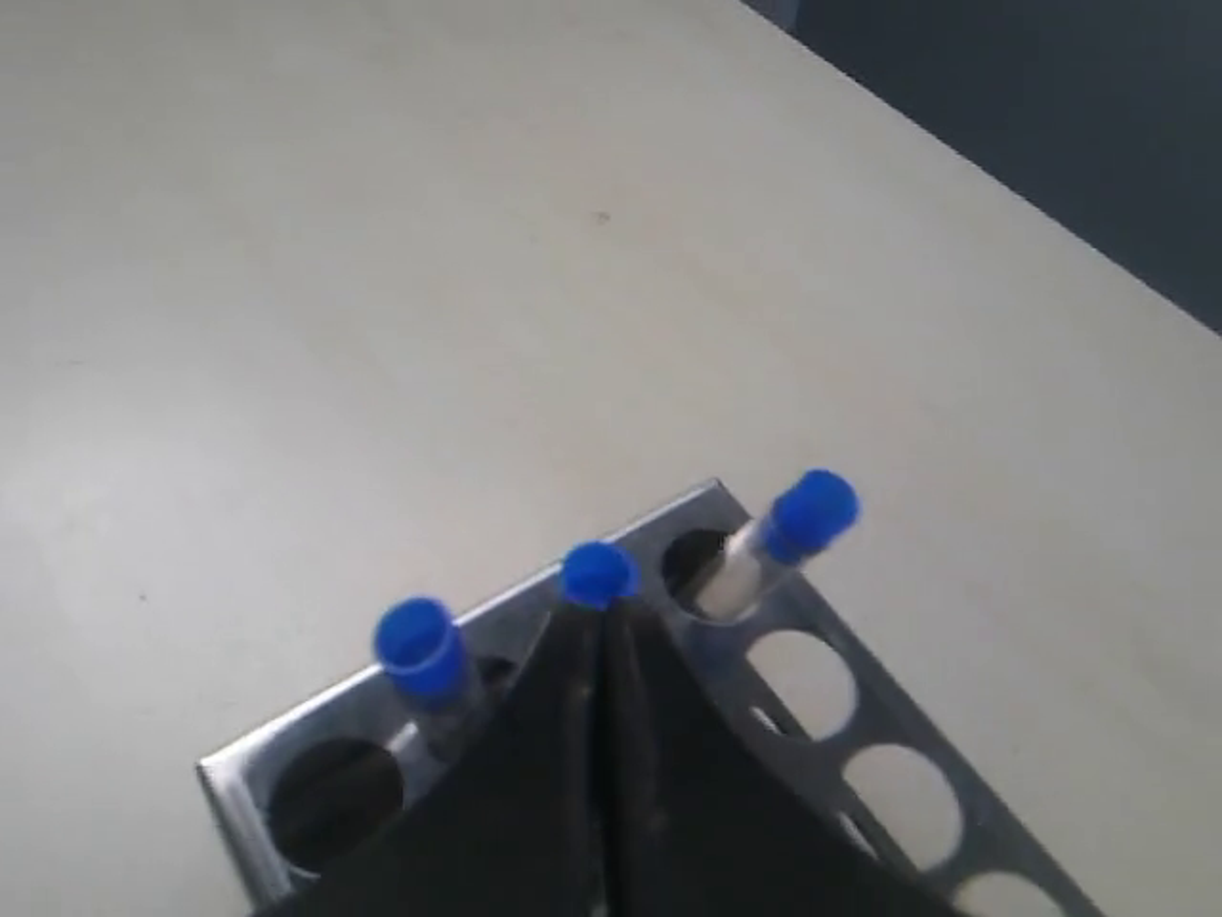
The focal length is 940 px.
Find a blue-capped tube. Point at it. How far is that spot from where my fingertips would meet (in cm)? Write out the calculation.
Where the fingertips would meet: at (604, 669), depth ~ 12.0 cm
Blue-capped tube: at (812, 514), depth ~ 16.2 cm
Ahead = object depth - fingertip depth = 16.2 - 12.0 = 4.2 cm
Right of the fingertips ~ 3.5 cm
Down from the fingertips ~ -1.5 cm
Total distance = sqrt(ahead**2 + right**2 + down**2) = sqrt(4.2**2 + 3.5**2 + (-1.5)**2) = 5.7 cm
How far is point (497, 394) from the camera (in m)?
0.326
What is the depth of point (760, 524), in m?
0.170
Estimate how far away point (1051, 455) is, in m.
0.346
